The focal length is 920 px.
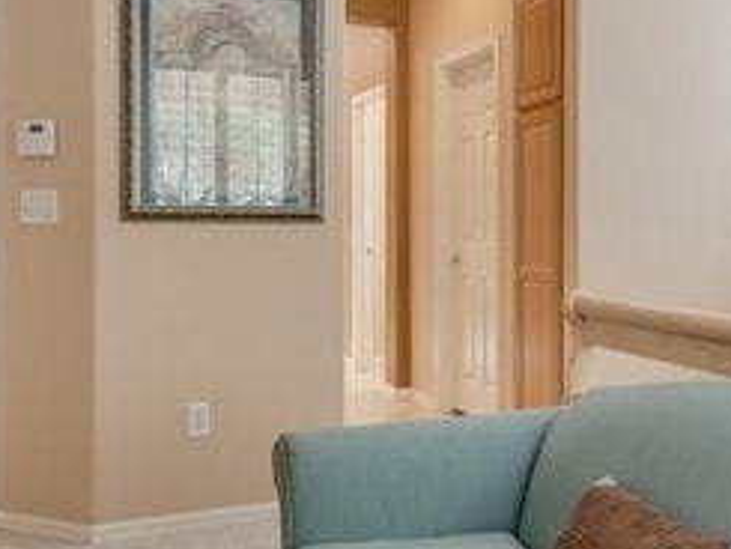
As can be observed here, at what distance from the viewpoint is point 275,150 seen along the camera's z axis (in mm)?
3506

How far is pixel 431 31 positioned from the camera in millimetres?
5347

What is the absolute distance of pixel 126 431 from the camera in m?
3.37

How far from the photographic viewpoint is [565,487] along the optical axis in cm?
192

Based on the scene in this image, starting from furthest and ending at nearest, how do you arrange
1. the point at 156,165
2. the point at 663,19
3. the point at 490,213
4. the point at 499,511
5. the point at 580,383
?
the point at 490,213 → the point at 663,19 → the point at 156,165 → the point at 580,383 → the point at 499,511

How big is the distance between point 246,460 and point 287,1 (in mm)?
1731

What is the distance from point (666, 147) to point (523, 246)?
0.82m

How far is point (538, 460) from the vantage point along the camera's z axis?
210 centimetres

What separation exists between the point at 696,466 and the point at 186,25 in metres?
2.48

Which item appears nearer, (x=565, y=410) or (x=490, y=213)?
(x=565, y=410)

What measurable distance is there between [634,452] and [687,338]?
0.40 m

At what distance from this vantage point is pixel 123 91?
3.30m

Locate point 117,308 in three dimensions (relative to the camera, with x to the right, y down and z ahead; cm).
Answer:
(-85, 11, 334)

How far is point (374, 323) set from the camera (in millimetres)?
6722

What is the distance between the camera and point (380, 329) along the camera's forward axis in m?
6.62

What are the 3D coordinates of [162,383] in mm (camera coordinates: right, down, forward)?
(-707, 383, 3414)

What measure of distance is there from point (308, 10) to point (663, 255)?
1858mm

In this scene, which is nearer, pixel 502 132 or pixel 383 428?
pixel 383 428

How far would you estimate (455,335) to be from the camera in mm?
5234

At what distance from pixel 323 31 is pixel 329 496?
2.07 m

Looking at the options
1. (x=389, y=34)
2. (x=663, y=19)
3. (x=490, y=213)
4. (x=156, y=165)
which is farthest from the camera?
(x=389, y=34)

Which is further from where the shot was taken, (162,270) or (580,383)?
(162,270)

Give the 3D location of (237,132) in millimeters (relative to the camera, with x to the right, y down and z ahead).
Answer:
(-461, -530, 3465)
